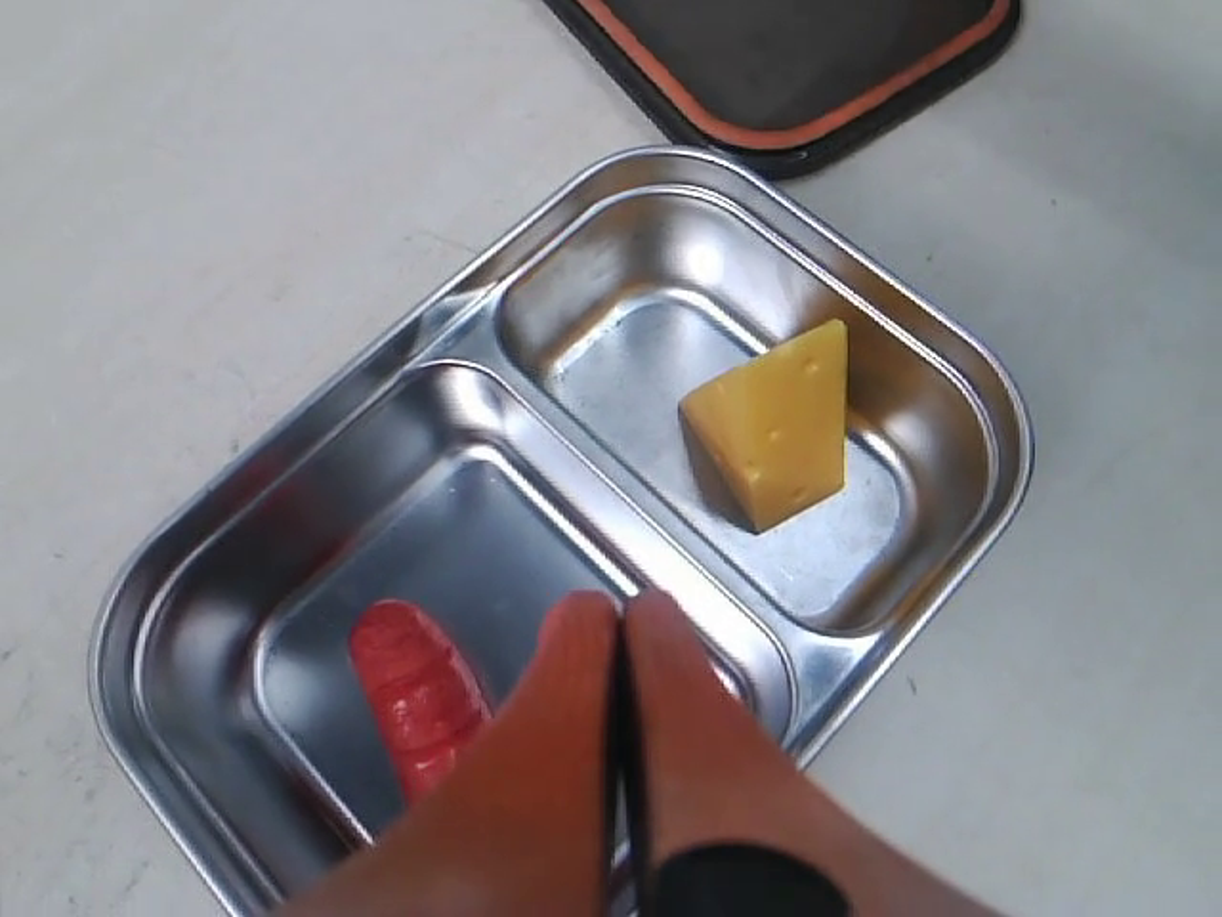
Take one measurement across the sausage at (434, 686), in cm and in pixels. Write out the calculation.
Actual size ≈ 2.8 cm
Opposite edges: (373, 711), (472, 672)
Size in pixels = sqrt((472 - 373)^2 + (711 - 672)^2) = 106 px
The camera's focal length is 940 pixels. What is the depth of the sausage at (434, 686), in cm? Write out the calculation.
Depth = focal length * actual size / size in pixels = 940 * 2.8 / 106 = 24.8 cm
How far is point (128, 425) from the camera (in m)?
0.32
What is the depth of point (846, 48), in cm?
35.5
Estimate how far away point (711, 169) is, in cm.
27.1
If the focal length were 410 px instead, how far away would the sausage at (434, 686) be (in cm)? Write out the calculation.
Depth = focal length * actual size / size in pixels = 410 * 2.8 / 106 = 10.8 cm
